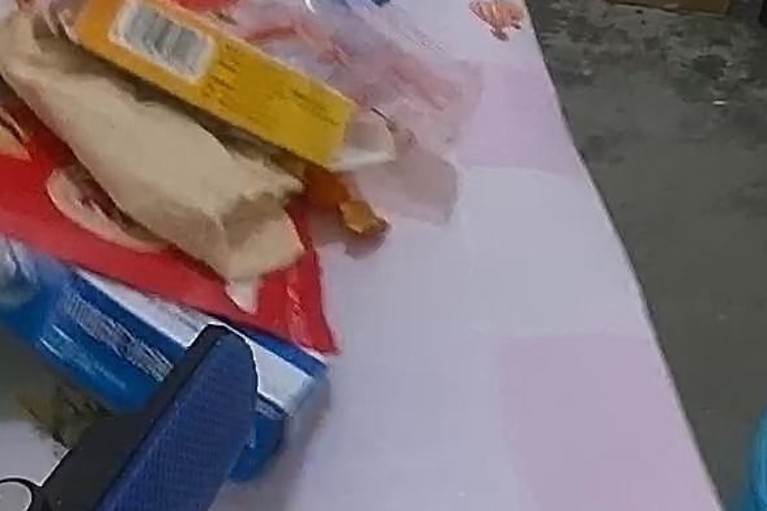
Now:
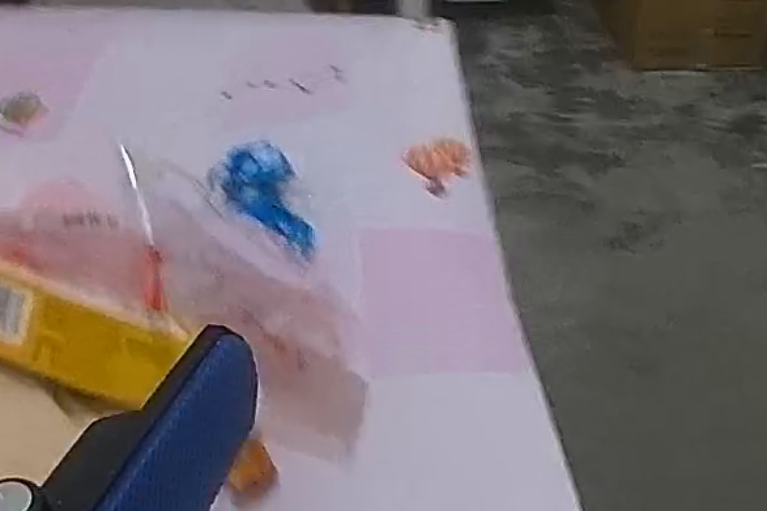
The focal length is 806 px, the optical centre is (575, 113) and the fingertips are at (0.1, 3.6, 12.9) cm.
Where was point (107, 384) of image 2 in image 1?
[269, 127]
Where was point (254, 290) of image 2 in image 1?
[378, 74]
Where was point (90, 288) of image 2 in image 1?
[260, 43]
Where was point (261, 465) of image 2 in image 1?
[371, 222]
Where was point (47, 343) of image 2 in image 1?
[220, 83]
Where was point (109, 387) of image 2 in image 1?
[270, 129]
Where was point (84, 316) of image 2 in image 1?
[256, 63]
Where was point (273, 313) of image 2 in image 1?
[391, 97]
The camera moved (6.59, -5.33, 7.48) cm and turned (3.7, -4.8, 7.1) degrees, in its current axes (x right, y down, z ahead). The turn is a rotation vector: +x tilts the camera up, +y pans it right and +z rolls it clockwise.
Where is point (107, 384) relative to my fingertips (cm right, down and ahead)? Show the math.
In image 1: (269, 127)
Lens distortion: too large to triangulate
Depth by eye ≈ 22.5 cm
Right of the camera ≈ -15.6 cm
Down from the camera ≈ 9.0 cm
Offset = (right, down, depth) - fingertips = (-15.6, 9.0, 22.5) - (0.1, 3.6, 12.9) = (-15.7, 5.4, 9.6) cm
Would the fingertips close on that exact spot? no
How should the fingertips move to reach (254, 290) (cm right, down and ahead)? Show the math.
In image 1: (378, 74)
Lens distortion: too large to triangulate
Depth by eye ≈ 26.1 cm
Right of the camera ≈ -11.2 cm
Down from the camera ≈ 6.2 cm
Offset = (right, down, depth) - fingertips = (-11.2, 6.2, 26.1) - (0.1, 3.6, 12.9) = (-11.3, 2.6, 13.2) cm
Would the fingertips close on that exact spot? no
